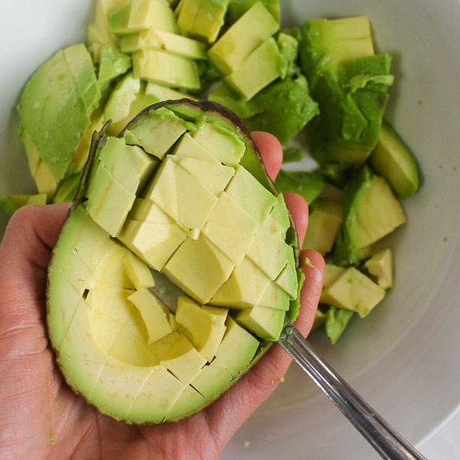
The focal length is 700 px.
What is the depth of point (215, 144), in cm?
20.6
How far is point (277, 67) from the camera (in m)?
0.265
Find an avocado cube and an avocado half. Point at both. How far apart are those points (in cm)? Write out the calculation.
Avocado cube: pixel (164, 43), depth ≈ 25.8 cm
Avocado half: pixel (170, 265), depth ≈ 20.9 cm
Gap across the image ≈ 7.6 cm
Depth gap = 25.8 − 20.9 = 4.9 cm
Straight-line distance = √(gap across the image² + depth gap²) = √(7.6² + 4.9²) = 9.0 cm
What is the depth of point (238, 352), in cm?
20.8
